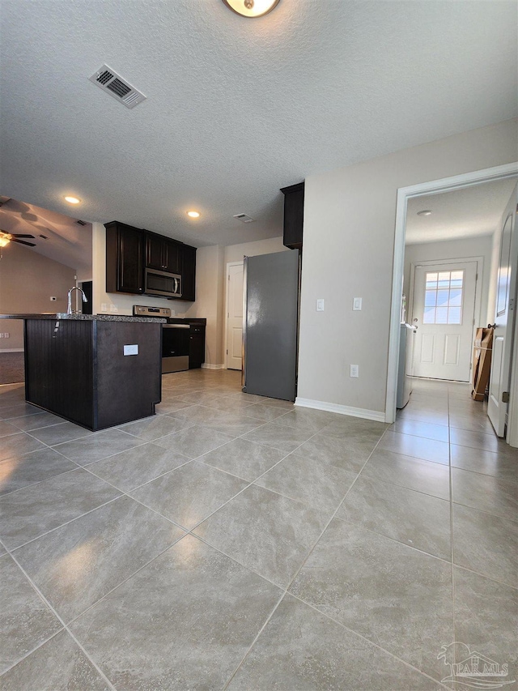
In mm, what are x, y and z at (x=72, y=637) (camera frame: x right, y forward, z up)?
(-467, 696, -729)

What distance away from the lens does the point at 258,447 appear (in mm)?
1862

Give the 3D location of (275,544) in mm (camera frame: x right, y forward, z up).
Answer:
(61, 1025, -734)

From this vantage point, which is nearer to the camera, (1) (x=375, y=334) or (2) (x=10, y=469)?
(2) (x=10, y=469)

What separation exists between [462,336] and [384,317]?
3231 mm

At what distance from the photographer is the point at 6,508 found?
1190 millimetres

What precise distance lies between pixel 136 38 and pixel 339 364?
263 cm

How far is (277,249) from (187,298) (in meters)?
2.00

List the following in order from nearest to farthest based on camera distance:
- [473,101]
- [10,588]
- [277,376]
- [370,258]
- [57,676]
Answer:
1. [57,676]
2. [10,588]
3. [473,101]
4. [370,258]
5. [277,376]

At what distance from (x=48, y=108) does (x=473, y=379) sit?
527 centimetres

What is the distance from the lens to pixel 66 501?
1.25 meters

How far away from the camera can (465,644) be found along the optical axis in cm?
70

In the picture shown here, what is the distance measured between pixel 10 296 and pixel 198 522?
9.49 meters

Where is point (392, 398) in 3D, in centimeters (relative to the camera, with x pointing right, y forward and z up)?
(117, 244, -47)

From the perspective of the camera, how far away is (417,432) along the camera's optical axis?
2225mm

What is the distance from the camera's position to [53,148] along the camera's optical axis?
247 centimetres

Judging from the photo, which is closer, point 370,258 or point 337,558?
point 337,558

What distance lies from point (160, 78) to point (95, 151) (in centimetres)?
116

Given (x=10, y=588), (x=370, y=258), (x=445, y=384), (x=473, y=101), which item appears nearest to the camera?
(x=10, y=588)

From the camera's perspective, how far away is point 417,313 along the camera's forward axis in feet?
16.6

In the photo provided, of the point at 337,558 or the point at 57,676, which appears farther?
the point at 337,558

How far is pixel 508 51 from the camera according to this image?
1.52m

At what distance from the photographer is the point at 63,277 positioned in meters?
8.69
